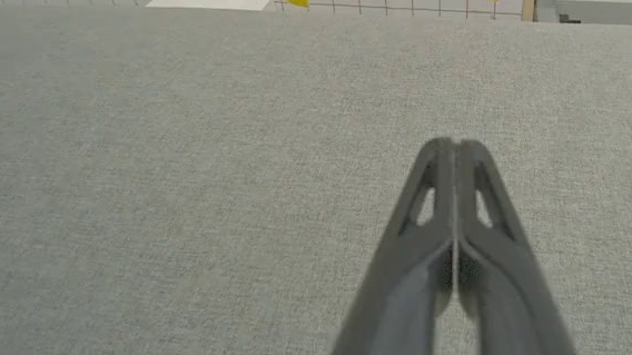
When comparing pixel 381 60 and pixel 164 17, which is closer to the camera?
pixel 381 60

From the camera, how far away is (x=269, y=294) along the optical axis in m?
0.250

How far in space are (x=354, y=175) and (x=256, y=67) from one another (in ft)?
0.447

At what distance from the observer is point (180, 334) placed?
0.804ft

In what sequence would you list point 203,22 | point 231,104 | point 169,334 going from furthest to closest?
point 203,22 → point 231,104 → point 169,334

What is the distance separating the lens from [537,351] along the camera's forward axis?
6.4cm

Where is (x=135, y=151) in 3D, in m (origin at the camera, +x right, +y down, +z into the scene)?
(-0.099, -0.015, 0.333)

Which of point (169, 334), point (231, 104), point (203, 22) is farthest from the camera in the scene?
point (203, 22)

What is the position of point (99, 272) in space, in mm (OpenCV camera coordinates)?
(-94, 41, 275)

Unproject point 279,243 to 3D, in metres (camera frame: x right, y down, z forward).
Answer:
(-0.015, 0.030, 0.269)

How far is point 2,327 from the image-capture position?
263mm

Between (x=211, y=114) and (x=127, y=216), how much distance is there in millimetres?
83

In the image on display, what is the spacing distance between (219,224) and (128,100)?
5.35 inches

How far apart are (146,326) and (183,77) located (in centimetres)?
18.9

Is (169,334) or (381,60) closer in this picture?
(169,334)

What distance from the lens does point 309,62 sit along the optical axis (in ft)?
1.269

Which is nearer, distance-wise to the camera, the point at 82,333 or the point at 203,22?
the point at 82,333

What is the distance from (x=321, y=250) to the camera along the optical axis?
262 millimetres

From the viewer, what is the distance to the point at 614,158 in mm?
276

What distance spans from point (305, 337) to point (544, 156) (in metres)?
0.155

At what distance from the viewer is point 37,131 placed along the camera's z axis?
1.191 ft

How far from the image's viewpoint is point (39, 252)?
289 millimetres

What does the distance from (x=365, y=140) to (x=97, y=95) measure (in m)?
0.185
